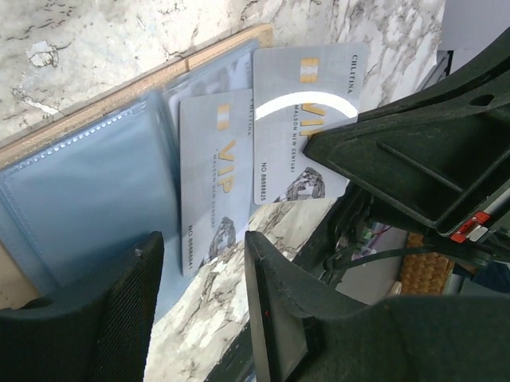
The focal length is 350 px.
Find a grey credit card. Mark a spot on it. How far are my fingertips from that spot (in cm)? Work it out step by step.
Where the fingertips would meet: pixel (203, 238), depth ≈ 14.9 cm
Grey credit card: pixel (309, 77), depth ≈ 16.6 cm
Ahead = object depth - fingertip depth = 16.6 - 14.9 = 1.7 cm
Right of the fingertips ≈ 5.0 cm
Down from the fingertips ≈ -7.5 cm
Straight-line distance = sqrt(ahead^2 + right^2 + down^2) = sqrt(1.7^2 + 5.0^2 + (-7.5)^2) = 9.2 cm
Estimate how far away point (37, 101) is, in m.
0.103
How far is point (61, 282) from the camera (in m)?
0.117
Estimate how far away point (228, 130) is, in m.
0.161
